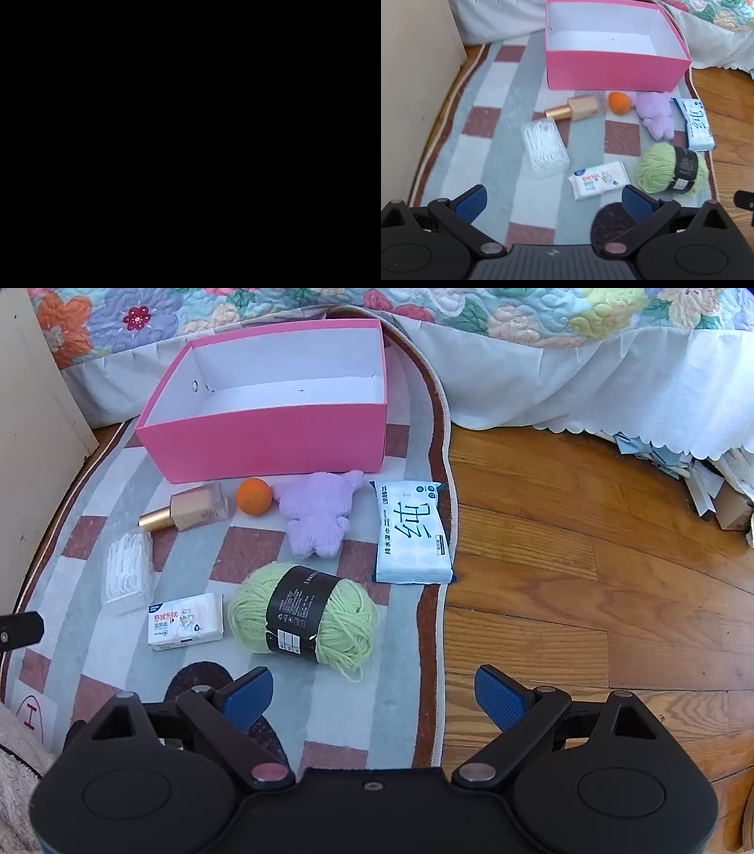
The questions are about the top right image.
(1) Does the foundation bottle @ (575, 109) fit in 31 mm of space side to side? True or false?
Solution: False
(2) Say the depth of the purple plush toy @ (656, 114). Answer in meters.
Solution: The camera is 0.363 m from the purple plush toy @ (656, 114).
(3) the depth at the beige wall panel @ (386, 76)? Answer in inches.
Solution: 9.5 in or so.
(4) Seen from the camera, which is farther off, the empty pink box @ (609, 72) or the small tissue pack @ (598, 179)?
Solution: It would be the empty pink box.
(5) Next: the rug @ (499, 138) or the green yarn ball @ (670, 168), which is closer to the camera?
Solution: The closer one is the green yarn ball.
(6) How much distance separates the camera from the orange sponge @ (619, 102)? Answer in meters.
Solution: 0.377 m from the camera.
